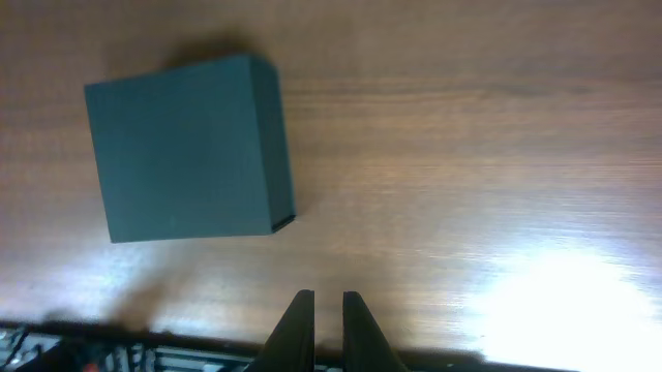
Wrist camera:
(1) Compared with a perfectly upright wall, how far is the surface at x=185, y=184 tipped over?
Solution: 90°
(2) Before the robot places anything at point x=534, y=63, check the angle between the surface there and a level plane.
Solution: 0°
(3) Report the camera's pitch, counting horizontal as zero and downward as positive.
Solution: 76°
